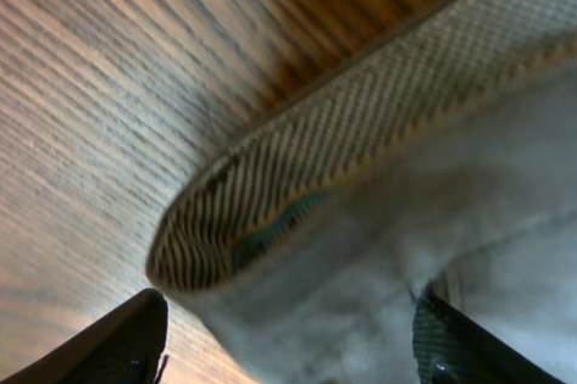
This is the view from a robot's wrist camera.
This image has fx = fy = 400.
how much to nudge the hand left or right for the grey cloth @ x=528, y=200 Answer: 0.053 m right
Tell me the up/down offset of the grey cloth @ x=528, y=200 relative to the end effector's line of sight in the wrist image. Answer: 0.028 m up
